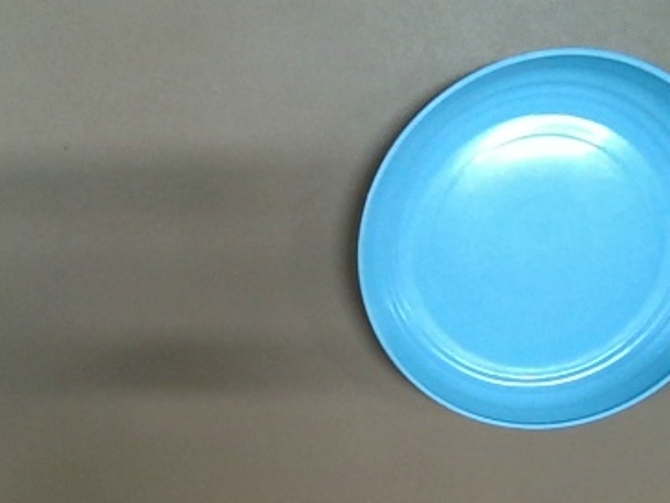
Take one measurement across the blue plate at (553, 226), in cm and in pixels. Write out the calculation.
True size ≈ 19.6 cm
Edges: (553, 50), (553, 426)
Apparent size = 426 - 50 = 376 px
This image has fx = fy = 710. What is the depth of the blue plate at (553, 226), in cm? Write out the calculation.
Distance from the camera = focal length · true size / apparent size = 710 · 19.6 / 376 = 37.0 cm
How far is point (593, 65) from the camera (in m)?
0.340
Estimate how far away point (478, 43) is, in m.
0.357
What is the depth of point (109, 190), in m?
0.391
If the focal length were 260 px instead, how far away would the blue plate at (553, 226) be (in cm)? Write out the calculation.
Distance from the camera = focal length · true size / apparent size = 260 · 19.6 / 376 = 13.6 cm
